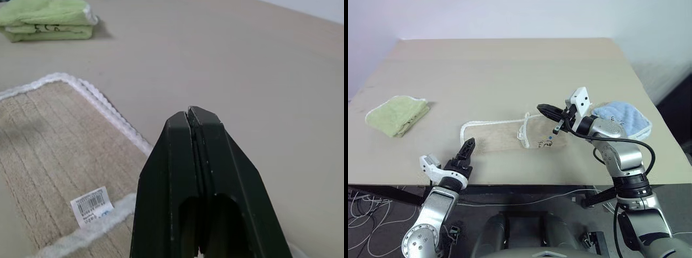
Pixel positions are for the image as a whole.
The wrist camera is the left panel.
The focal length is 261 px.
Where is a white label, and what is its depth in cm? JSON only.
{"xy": [92, 204], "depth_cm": 18.3}
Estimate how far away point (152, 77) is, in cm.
33.8
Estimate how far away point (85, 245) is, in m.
0.161
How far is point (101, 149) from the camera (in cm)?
22.6
